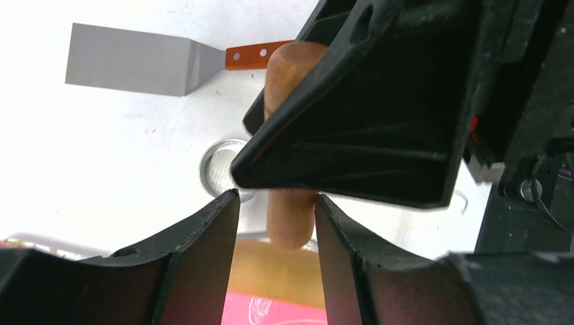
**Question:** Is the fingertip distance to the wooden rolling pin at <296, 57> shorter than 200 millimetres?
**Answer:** Yes.

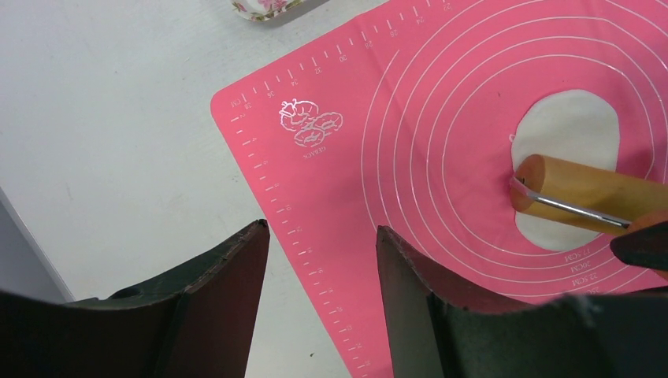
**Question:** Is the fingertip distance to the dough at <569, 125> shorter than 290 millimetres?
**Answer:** Yes.

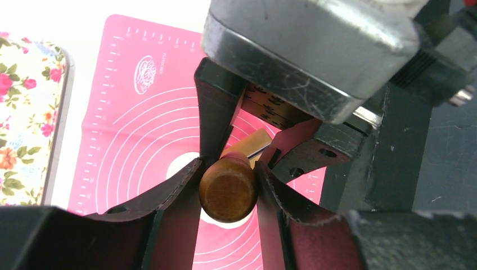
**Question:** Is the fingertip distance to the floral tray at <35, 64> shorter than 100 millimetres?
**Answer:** No.

